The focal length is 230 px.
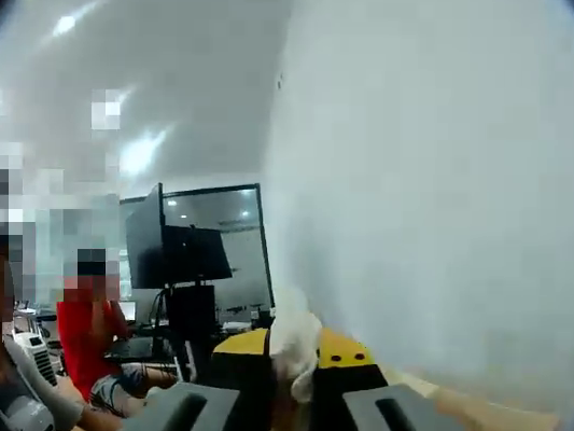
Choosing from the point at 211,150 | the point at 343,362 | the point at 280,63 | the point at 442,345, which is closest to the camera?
the point at 343,362

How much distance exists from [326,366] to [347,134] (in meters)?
0.629

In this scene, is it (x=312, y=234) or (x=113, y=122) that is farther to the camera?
(x=113, y=122)

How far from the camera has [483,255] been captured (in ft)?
0.748

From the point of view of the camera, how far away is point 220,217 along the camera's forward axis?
2706mm

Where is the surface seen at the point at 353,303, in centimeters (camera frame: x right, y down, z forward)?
(20.6, 27.2, 64.9)

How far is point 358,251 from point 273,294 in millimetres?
2131

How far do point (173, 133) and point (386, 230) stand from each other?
6.188 ft

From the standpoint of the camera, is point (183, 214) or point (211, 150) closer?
point (211, 150)

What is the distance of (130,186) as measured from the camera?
225.0 cm

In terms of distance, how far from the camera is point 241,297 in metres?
2.517

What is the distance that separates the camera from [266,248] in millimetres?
2628

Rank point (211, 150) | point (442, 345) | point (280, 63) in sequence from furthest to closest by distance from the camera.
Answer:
point (211, 150), point (280, 63), point (442, 345)

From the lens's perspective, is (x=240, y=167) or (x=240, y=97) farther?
(x=240, y=167)

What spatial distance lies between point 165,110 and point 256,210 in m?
1.601

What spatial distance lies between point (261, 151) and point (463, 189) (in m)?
2.144

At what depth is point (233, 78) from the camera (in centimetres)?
134.0

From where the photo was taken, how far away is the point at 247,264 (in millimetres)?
2600

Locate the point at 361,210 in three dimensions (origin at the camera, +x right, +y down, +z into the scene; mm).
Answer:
(196, -14, 580)

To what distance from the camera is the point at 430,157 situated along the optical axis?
32.4 centimetres

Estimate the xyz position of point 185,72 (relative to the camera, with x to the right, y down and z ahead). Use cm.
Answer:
(-67.8, -95.1, 118.5)

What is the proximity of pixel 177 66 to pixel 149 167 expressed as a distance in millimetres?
1280

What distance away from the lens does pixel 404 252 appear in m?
0.410
